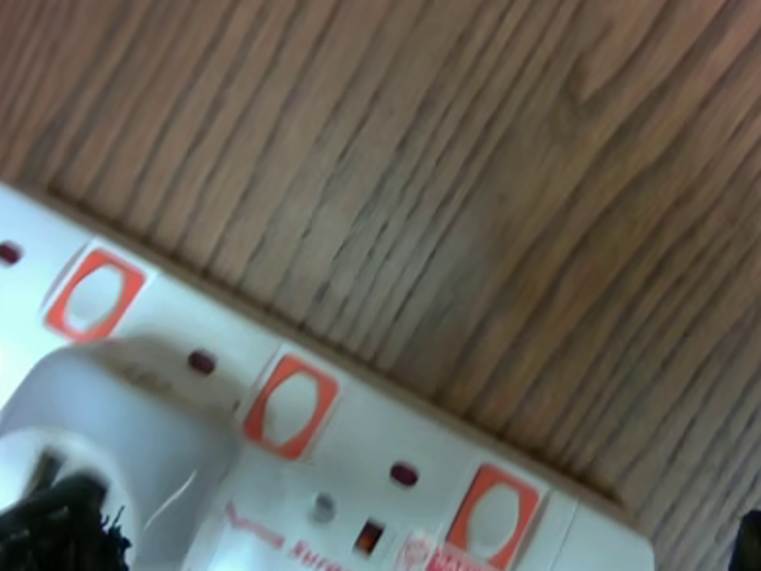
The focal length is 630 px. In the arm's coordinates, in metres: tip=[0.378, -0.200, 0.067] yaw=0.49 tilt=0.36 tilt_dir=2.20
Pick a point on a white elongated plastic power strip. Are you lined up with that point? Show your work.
White elongated plastic power strip: at (411, 548)
Spot straight below the gripper: (443, 442)
Gap right in the image ≈ -0.007 m
Gap up in the image ≈ -0.024 m
Image right, in the arm's axes = (cos(yaw), sin(yaw)) = (cos(0.49), sin(0.49)) = (0.882, 0.471)
Image up, in the arm's axes = (-sin(yaw), cos(yaw)) = (-0.471, 0.882)
Move = gap right × image right + gap up × image up = -0.007 × (0.882, 0.471) + (-0.024) × (-0.471, 0.882) = (0.005, -0.024) m
Goal = tip + move = (0.378, -0.200) + (0.005, -0.024) = (0.383, -0.224) m
Distance to move = √(0.005² + (-0.024)²) = 0.025 m
Lined up (within 0.02 m)? 0.025 ≥ 0.02, so no
